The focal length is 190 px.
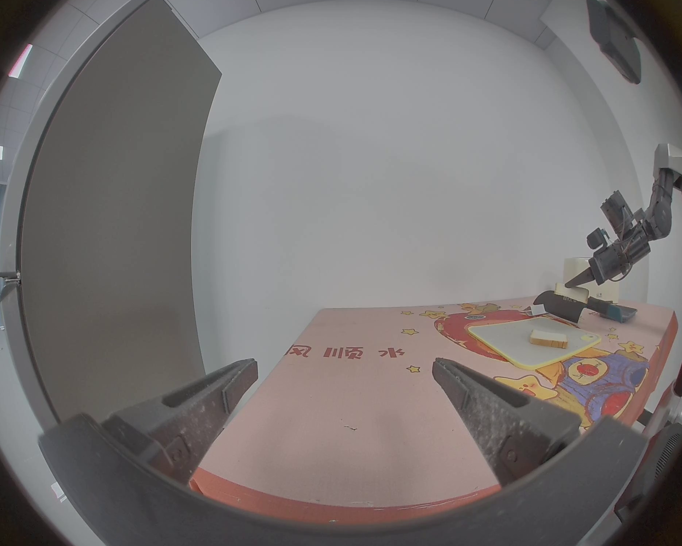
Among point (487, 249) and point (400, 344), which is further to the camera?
point (487, 249)

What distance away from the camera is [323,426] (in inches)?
6.21

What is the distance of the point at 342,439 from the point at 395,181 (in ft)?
2.288

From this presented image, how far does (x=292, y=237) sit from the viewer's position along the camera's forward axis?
0.646m

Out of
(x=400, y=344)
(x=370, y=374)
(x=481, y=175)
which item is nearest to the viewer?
(x=370, y=374)

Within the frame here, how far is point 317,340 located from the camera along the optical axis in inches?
14.78

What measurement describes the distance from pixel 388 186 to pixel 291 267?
434 mm

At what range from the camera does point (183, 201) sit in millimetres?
438

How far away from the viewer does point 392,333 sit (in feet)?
1.319

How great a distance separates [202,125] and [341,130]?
1.615 feet

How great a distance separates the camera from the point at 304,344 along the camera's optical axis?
35.5 cm

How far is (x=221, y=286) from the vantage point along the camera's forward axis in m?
0.666

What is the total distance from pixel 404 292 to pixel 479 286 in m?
0.290

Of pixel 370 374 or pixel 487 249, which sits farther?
pixel 487 249

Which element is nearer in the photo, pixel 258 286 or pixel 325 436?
pixel 325 436

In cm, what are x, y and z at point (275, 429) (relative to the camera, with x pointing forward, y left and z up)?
(15.0, 6.3, -15.1)

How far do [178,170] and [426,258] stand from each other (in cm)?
81.5

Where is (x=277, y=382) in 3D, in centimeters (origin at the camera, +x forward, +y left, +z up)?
(23.0, 8.4, -14.6)

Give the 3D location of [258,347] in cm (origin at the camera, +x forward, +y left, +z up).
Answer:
(67.0, 31.1, -28.0)

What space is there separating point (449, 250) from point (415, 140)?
425 millimetres

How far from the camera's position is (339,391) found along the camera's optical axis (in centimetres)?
21.6

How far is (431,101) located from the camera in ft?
1.932

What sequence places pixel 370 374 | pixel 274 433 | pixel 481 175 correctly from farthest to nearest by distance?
pixel 481 175, pixel 370 374, pixel 274 433
